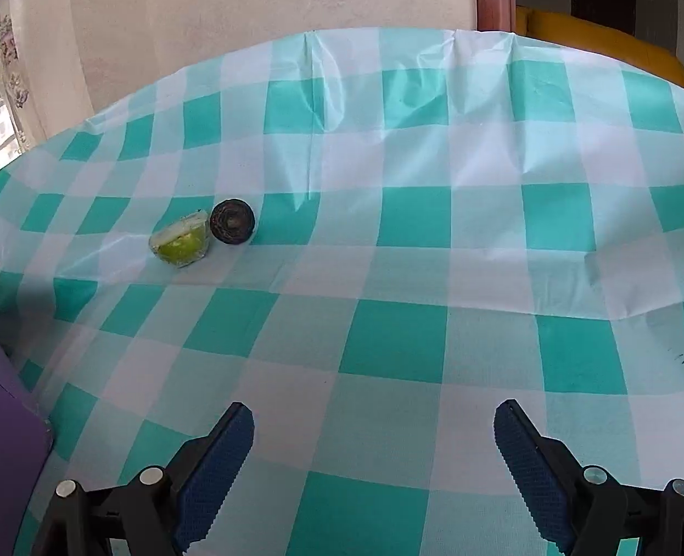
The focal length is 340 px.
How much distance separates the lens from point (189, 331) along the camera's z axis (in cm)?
22.3

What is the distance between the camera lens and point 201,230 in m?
0.27

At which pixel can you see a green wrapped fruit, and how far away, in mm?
[181,242], 264 mm

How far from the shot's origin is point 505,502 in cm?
11.1

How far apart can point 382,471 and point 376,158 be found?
24.2cm

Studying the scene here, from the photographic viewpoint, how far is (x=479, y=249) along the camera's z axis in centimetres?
23.3

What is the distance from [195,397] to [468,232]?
0.22 metres

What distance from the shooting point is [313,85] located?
11.06 inches

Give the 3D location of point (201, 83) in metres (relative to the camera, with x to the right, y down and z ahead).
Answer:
(-0.156, -0.214, 0.302)

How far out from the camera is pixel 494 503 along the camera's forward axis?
0.11 meters

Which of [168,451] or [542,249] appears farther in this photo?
[542,249]

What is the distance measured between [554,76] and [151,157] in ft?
1.38

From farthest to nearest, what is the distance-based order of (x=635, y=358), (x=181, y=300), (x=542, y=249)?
(x=181, y=300) > (x=542, y=249) > (x=635, y=358)

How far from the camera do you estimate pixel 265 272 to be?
25.8 cm

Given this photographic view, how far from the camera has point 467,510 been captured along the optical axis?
0.11 meters

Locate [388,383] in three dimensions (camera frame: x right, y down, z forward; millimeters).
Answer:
(24, 55, 169)

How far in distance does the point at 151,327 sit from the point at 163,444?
0.346 ft

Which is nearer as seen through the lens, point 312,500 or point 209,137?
point 312,500

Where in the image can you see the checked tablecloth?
(483,282)

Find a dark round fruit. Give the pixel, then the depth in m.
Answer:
(232, 220), 0.283 m
